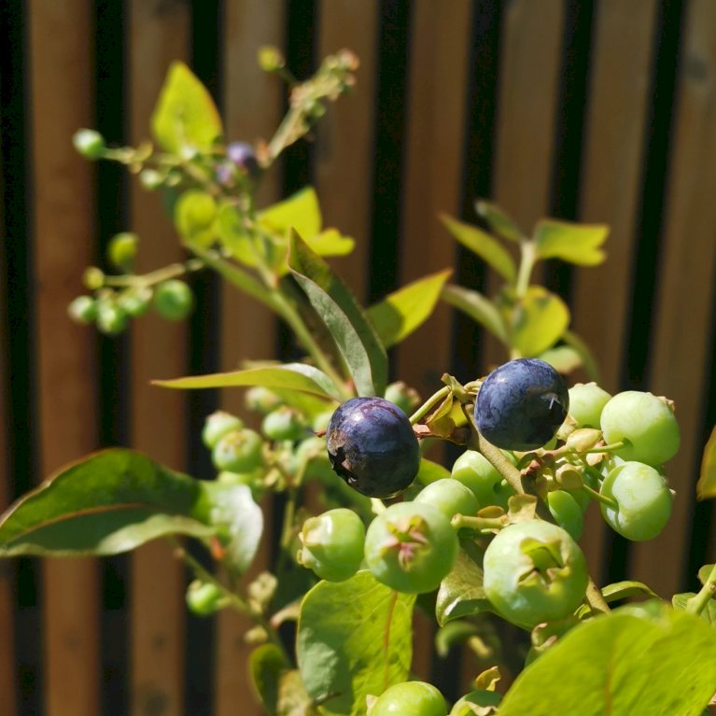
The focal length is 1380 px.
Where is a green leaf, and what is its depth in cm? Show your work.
Location: (264, 378)
Edge pixels: (152, 382), (329, 380)
Apparent size = √((329 − 152)² + (382 − 380)²) = 177 px
True size ≈ 2.7 cm
Distance = focal length × true size ÷ apparent size = 1380 × 2.7 ÷ 177 = 21.1 cm
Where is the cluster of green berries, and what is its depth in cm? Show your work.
Location: (478, 488)
Edge pixels: (301, 533), (677, 449)
Apparent size = √((677 − 301)² + (533 − 449)²) = 385 px
True size ≈ 5.2 cm
Distance = focal length × true size ÷ apparent size = 1380 × 5.2 ÷ 385 = 18.6 cm
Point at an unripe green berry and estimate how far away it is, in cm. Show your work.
Location: (238, 451)
Edge pixels: (213, 460), (262, 442)
Apparent size = √((262 − 213)² + (460 − 442)²) = 52 px
True size ≈ 1.0 cm
Distance = focal length × true size ÷ apparent size = 1380 × 1.0 ÷ 52 = 26.5 cm
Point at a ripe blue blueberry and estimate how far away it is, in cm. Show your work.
Location: (372, 446)
Edge pixels: (345, 401), (400, 492)
Apparent size = √((400 − 345)² + (492 − 401)²) = 106 px
True size ≈ 1.4 cm
Distance = focal length × true size ÷ apparent size = 1380 × 1.4 ÷ 106 = 18.2 cm
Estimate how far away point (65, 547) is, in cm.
22.8
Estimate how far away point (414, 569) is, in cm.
17.2
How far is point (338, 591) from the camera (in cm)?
20.5
